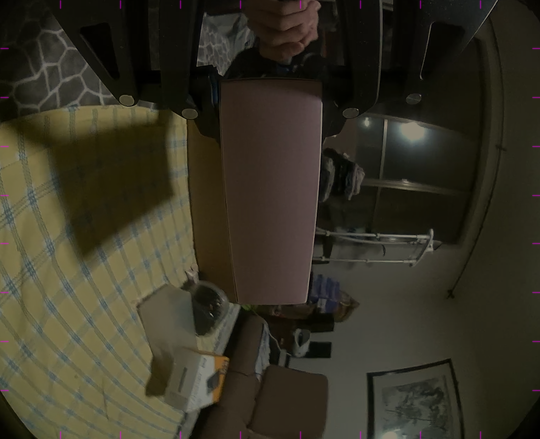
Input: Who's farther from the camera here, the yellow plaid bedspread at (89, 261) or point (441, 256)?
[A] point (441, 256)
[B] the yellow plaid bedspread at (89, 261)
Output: [A]
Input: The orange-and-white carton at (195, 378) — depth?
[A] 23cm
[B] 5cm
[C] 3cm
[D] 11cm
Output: [A]
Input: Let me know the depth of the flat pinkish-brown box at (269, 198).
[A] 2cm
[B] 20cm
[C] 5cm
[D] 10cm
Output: [D]
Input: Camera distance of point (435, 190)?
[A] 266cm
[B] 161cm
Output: [B]
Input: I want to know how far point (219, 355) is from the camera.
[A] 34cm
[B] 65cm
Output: [A]
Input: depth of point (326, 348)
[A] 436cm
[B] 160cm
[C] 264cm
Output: [B]
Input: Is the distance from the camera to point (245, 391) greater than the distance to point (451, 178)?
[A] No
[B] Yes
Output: [A]
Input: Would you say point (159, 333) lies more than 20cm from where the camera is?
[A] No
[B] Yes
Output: [B]
